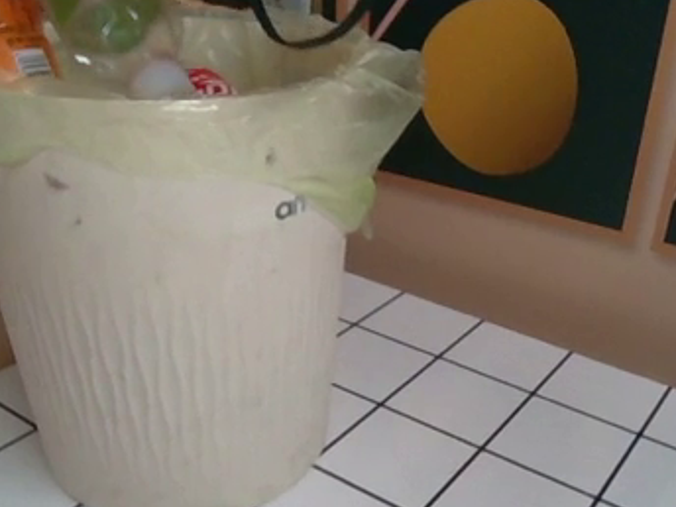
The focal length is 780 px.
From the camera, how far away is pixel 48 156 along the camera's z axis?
0.401 metres

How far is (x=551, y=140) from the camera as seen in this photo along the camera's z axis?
2.555 ft

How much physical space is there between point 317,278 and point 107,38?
7.19 inches

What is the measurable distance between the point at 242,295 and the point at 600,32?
1.496 ft

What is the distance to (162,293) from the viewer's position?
0.439 m

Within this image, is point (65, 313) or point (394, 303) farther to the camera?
point (394, 303)

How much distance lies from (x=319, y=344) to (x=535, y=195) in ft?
1.213

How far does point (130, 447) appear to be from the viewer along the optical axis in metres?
0.493

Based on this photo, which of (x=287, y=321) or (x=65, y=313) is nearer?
(x=65, y=313)

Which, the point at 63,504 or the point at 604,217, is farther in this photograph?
the point at 604,217

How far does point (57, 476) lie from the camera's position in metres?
0.551

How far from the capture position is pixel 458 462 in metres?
0.599

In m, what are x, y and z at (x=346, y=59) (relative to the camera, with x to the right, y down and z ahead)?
(0.007, -0.127, 0.531)

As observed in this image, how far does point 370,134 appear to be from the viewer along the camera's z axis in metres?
0.471

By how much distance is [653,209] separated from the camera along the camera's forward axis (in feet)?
2.413

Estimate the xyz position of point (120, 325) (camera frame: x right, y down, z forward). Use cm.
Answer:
(-12.3, 4.1, 44.8)

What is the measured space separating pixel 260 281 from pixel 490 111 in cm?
43.6

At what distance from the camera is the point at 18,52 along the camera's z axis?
443 mm

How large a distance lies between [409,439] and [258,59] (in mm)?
321

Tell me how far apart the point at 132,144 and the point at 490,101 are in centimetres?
49.4

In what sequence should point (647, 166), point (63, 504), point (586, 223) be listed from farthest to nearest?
point (586, 223), point (647, 166), point (63, 504)

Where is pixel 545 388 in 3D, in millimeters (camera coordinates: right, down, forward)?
(192, 124, 699)

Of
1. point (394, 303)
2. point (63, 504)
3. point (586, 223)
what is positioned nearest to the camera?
point (63, 504)
